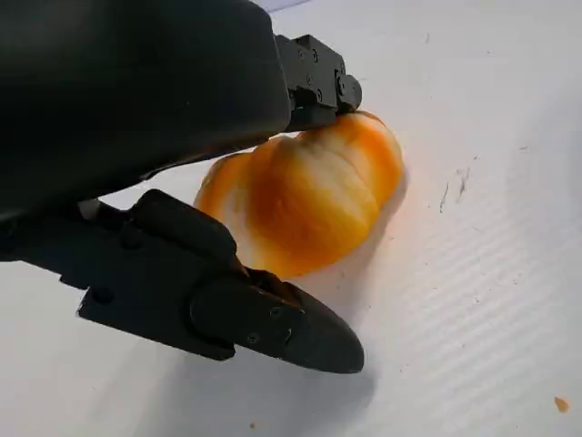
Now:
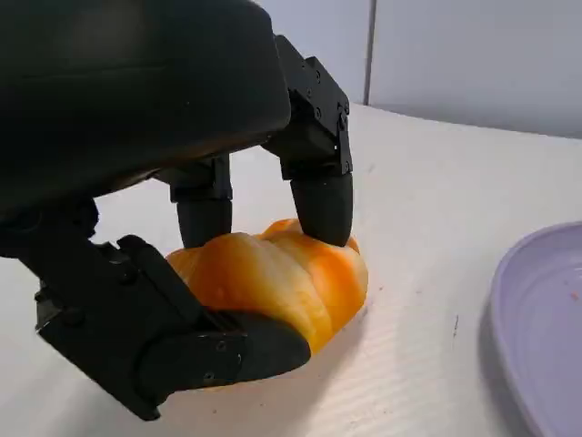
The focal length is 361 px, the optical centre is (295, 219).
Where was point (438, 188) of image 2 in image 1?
[522, 29]
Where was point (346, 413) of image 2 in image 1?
[464, 301]
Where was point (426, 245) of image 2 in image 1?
[522, 99]
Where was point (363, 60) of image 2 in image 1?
out of view
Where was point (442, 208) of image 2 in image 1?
[533, 51]
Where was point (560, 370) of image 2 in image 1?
out of view
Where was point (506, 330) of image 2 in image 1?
out of view
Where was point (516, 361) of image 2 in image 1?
out of view
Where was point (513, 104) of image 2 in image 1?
out of view
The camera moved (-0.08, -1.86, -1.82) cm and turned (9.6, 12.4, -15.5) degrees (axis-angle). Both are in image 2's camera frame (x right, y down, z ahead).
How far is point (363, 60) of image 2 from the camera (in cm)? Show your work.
Same point in image 1: out of view, so can't triangulate
Depth ≈ 41.7 cm
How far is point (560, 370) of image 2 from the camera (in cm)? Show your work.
Same point in image 1: out of view, so can't triangulate
Depth ≈ 15.3 cm
